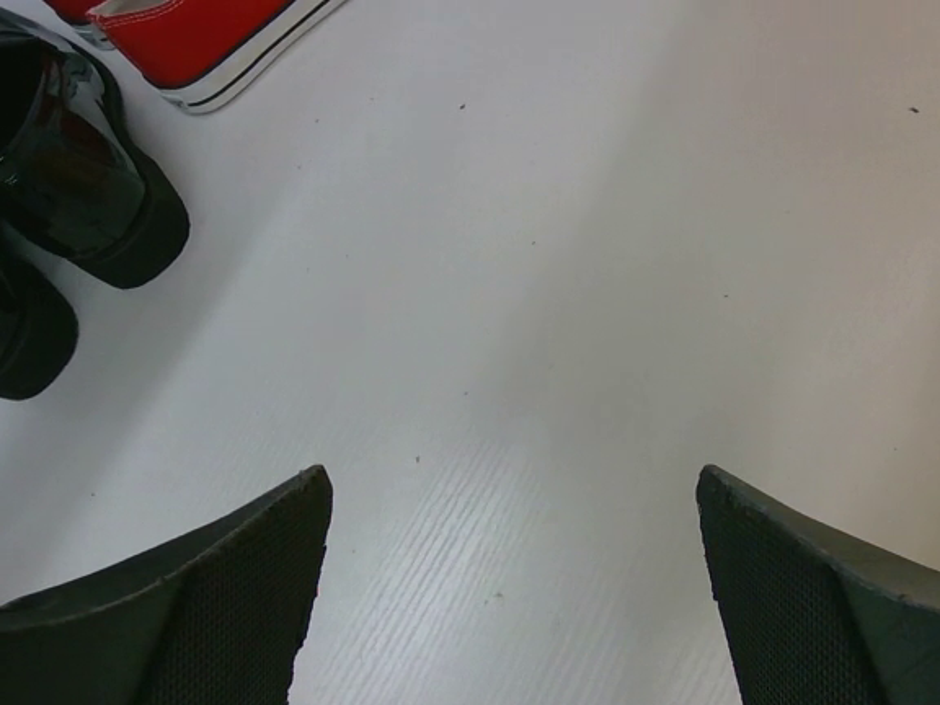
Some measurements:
If the robot pushed the shoe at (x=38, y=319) sideways toward the red canvas sneaker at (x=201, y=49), would it push to the right or left, as seen by the camera? -> Right
A gripper heading camera-left to come level with the shoe halts here. Which error is this, stopped short or overshot? -> Stopped short
When listing objects in order starting from the image's left edge, does the red canvas sneaker come before or after the gripper? -> Before
Rotating the picture 90 degrees counterclockwise, which would sit farther left, the red canvas sneaker or the shoe? -> The red canvas sneaker
